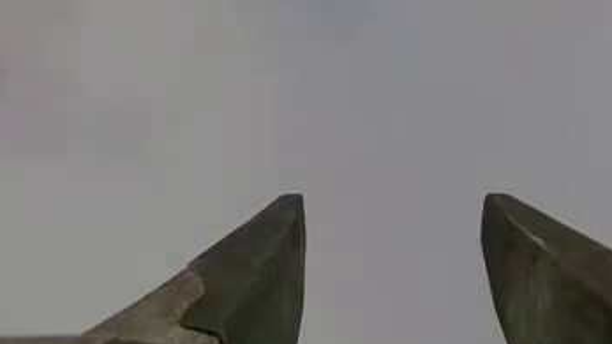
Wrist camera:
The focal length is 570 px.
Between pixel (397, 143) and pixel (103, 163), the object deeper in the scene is pixel (103, 163).
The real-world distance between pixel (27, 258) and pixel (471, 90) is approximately 26 centimeters.
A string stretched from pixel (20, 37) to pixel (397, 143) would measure 30 centimeters.
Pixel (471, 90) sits 30 centimeters from the camera.
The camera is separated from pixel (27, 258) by 33 centimeters.
